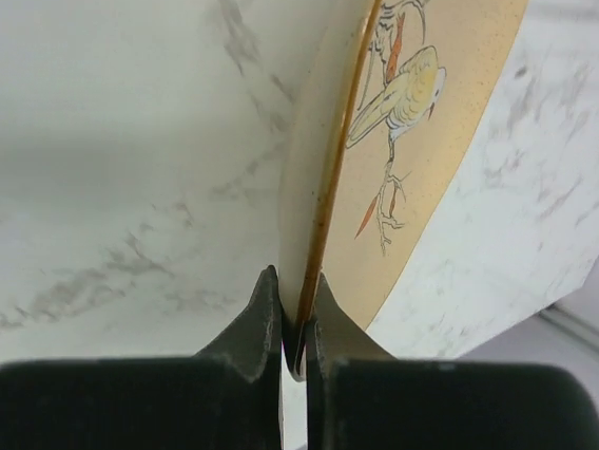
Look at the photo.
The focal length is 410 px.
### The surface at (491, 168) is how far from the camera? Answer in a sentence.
In camera coordinates, the surface at (491, 168) has a depth of 11.1 in.

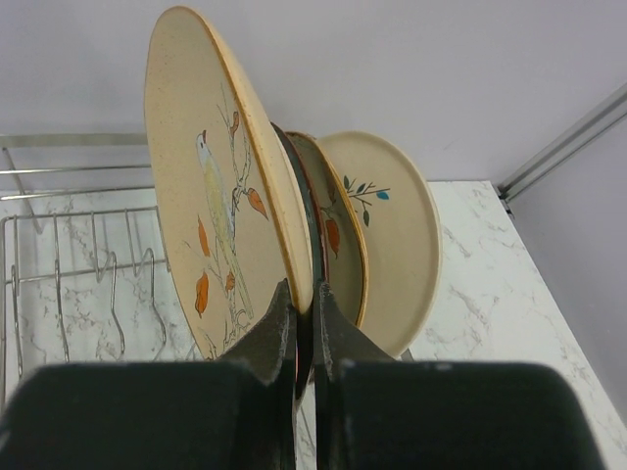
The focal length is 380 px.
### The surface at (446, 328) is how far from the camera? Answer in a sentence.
In camera coordinates, the surface at (446, 328) has a depth of 18.7 in.

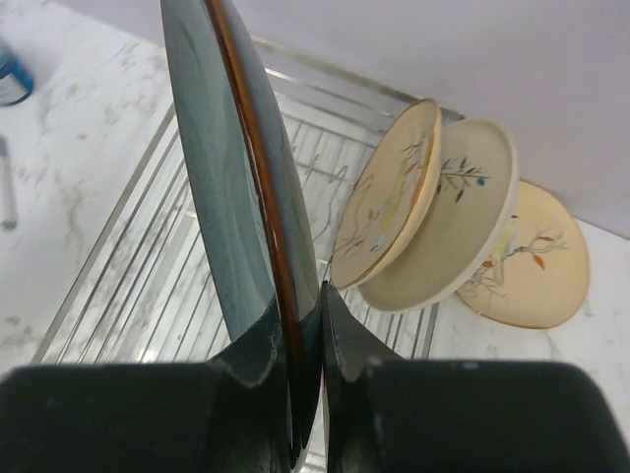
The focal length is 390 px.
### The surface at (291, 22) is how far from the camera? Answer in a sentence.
In camera coordinates, the surface at (291, 22) has a depth of 16.5 in.

